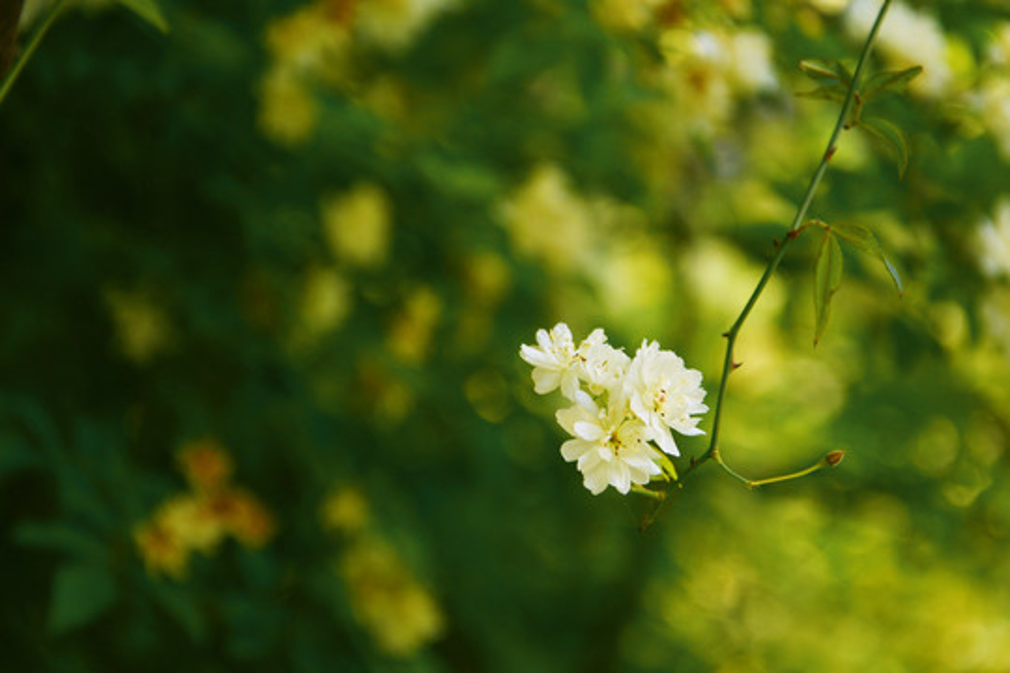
The longest measurement of the white flower located at (x=664, y=395) is around 0.025 metres.
Relative to the camera, the white flower cluster located at (x=616, y=404) sits at a depth of 0.318 metres.
Width-wise, the white flower cluster located at (x=616, y=404) comes in at 0.039 metres.
At full length, the small green leaflet located at (x=825, y=281) measures close to 0.025 metres.
